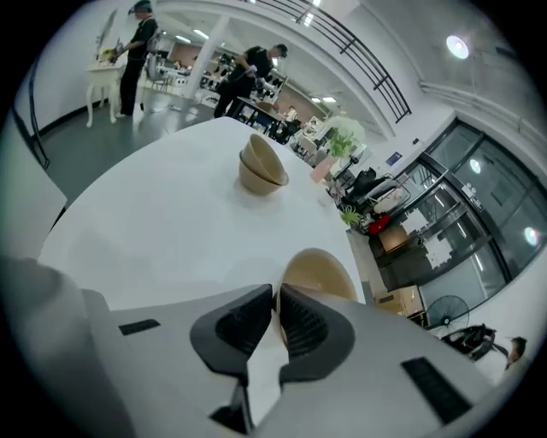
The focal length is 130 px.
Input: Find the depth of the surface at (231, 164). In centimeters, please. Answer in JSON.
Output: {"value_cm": 33}
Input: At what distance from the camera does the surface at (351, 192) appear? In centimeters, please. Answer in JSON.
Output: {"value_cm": 268}
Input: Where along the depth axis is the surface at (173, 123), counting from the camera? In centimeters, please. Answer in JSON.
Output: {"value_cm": 156}
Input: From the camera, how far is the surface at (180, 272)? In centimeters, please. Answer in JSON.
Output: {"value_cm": 15}
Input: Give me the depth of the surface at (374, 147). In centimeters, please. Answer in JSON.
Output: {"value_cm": 377}
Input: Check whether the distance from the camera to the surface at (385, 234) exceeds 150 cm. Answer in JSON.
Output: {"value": true}
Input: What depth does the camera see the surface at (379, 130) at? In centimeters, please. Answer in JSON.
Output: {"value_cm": 343}
